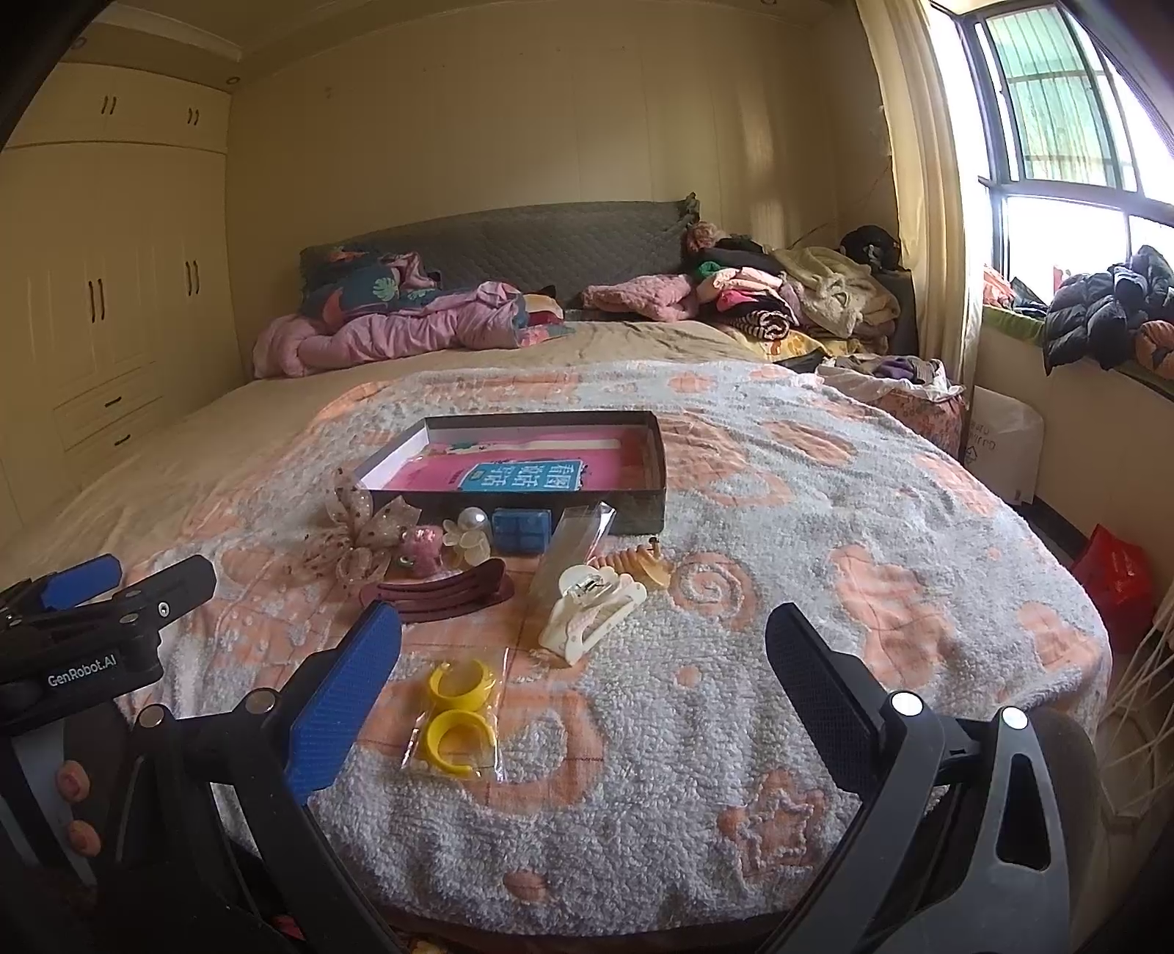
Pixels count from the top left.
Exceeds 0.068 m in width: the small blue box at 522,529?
No.
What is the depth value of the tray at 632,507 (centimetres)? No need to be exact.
35 cm.
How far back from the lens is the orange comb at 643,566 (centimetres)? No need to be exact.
31 cm.
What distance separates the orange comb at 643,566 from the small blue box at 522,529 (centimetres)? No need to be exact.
9 cm.
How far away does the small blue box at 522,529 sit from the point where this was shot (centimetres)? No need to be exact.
33 cm.
